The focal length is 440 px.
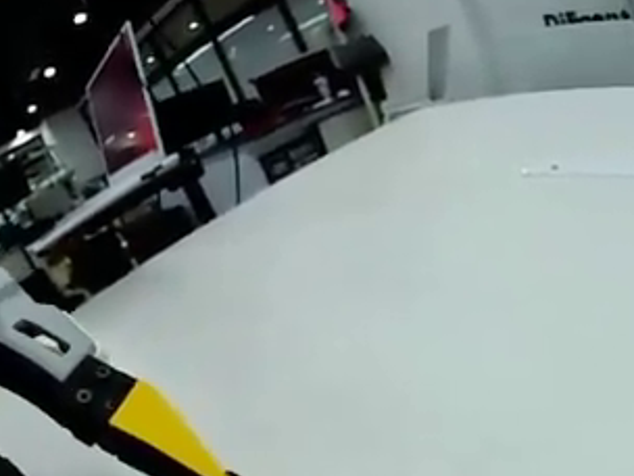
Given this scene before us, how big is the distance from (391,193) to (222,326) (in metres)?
0.259

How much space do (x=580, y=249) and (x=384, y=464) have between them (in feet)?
0.634

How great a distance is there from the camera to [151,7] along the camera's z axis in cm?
345.5

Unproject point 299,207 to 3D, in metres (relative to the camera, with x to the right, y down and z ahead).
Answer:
(-0.022, -0.038, 0.560)

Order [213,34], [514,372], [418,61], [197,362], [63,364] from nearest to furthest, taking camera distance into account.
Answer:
1. [63,364]
2. [514,372]
3. [197,362]
4. [418,61]
5. [213,34]

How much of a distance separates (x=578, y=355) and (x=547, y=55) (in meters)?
1.943

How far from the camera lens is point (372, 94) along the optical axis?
2.286 metres

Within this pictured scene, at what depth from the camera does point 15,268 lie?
2.818 meters

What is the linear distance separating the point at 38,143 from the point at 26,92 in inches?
22.99

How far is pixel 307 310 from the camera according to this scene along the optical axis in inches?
11.68

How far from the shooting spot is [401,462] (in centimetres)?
15.3

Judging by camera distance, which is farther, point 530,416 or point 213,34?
point 213,34

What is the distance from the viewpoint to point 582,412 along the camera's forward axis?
5.63 inches

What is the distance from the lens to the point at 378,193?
50.3cm

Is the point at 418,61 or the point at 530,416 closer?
the point at 530,416

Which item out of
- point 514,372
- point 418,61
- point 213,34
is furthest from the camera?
point 213,34

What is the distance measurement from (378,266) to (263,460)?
0.180m

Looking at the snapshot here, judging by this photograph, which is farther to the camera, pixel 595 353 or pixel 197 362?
pixel 197 362

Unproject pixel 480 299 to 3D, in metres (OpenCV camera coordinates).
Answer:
(0.095, 0.032, 0.241)

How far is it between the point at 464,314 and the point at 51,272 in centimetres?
343.7

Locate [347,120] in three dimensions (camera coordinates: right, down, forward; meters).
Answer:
(0.166, -0.608, 2.222)

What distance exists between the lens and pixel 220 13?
3.450m

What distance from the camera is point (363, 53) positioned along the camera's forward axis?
2.184 m
